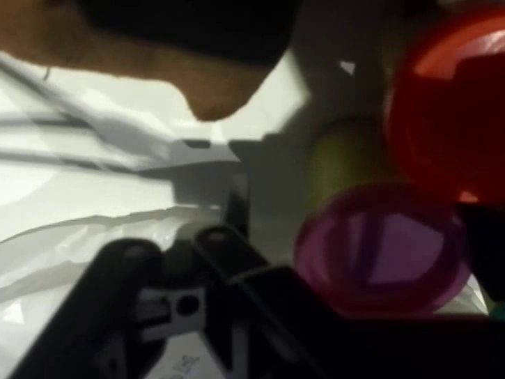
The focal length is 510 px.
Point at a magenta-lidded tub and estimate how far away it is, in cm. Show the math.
Position in the image: (383, 253)
Edge pixels: (294, 251), (468, 247)
Apparent size = sqrt((468 - 294)^2 + (251 - 247)^2) = 174 px
Actual size: about 4.6 cm
Depth = focal length * actual size / apparent size = 510 * 4.6 / 174 = 13.5 cm
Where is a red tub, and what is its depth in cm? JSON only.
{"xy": [494, 108], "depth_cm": 11.5}
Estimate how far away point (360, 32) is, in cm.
16.8
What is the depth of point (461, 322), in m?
0.10
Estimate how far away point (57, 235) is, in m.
0.21
